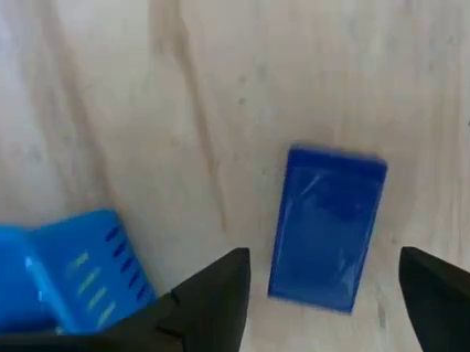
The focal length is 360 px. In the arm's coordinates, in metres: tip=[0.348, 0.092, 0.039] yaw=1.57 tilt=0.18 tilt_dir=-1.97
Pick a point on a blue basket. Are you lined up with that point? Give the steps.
Blue basket: at (41, 272)
Going straight down, the gripper lands at: (328, 238)
Gap right in the picture ≈ -0.079 m
Gap up in the picture ≈ 0.002 m
Picture right, in the arm's axes = (cos(yaw), sin(yaw)) = (cos(1.57), sin(1.57)) = (0.001, 1.000)
Picture up, in the arm's axes = (-sin(yaw), cos(yaw)) = (-1.000, 0.001)
Move = gap right * picture right + gap up * picture up = -0.079 * (0.001, 1.000) + 0.002 * (-1.000, 0.001) = (-0.002, -0.079) m
Target = tip + move = (0.348, 0.092) + (-0.002, -0.079) = (0.346, 0.013) m
Distance to move = sqrt((-0.002)^2 + (-0.079)^2) = 0.079 m
Lined up (within 0.02 m)? 0.079 >= 0.02, so no
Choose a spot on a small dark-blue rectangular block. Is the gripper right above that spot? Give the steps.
Small dark-blue rectangular block: at (333, 183)
Going straight down, the gripper lands at: (328, 238)
Gap right in the picture ≈ 0.001 m
Gap up in the picture ≈ 0.020 m
Picture right, in the arm's axes = (cos(yaw), sin(yaw)) = (cos(1.57), sin(1.57)) = (0.001, 1.000)
Picture up, in the arm's axes = (-sin(yaw), cos(yaw)) = (-1.000, 0.001)
Move = gap right * picture right + gap up * picture up = 0.001 * (0.001, 1.000) + 0.020 * (-1.000, 0.001) = (-0.020, 0.001) m
Target = tip + move = (0.348, 0.092) + (-0.020, 0.001) = (0.328, 0.093) m
Distance to move = sqrt((-0.020)^2 + 0.001^2) = 0.02002 m
Lined up (within 0.02 m)? 0.02002 >= 0.02, so no
